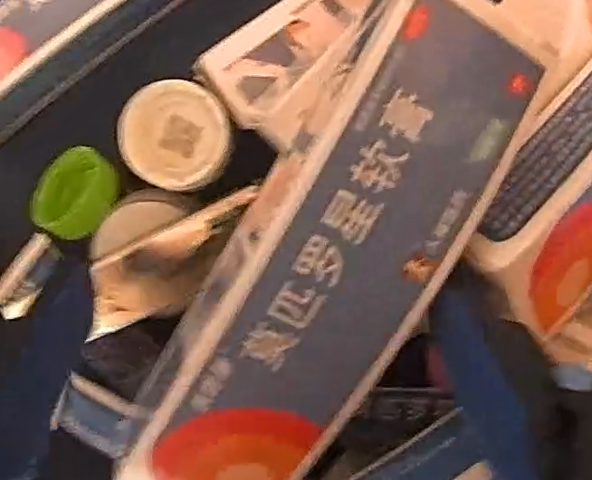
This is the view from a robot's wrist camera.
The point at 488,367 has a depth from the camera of 9.0 cm.
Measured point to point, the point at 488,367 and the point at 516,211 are 3.9 cm apart.
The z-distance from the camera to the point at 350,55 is 9.6 cm.
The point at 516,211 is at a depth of 11.4 cm.
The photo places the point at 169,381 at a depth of 10.9 cm.
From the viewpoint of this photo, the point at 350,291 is 10.3 cm away.
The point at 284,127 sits 13.8 cm from the camera.
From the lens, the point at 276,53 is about 14.5 cm away.
